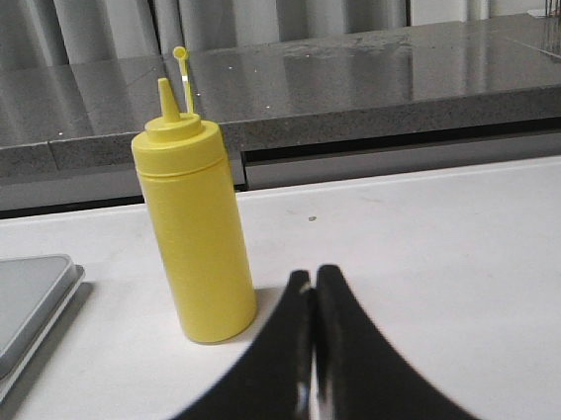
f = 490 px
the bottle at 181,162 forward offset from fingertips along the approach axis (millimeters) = 197
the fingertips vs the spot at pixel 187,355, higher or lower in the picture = higher
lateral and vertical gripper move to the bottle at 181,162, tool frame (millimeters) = left: 89; down: 34
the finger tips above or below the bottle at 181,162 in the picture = below
